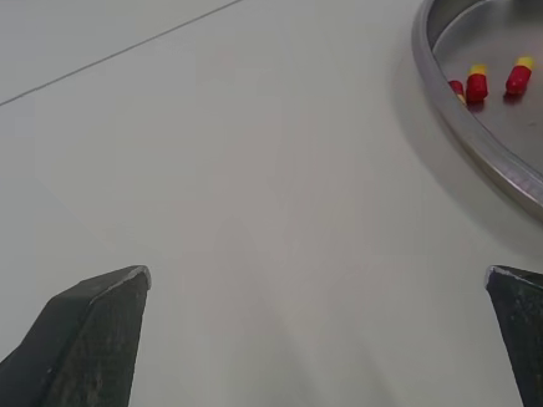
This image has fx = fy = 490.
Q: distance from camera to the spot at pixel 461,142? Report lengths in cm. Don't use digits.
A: Eighteen centimetres
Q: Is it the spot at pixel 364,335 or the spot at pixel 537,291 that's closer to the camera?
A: The spot at pixel 537,291
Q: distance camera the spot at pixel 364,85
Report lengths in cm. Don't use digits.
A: Twenty-three centimetres
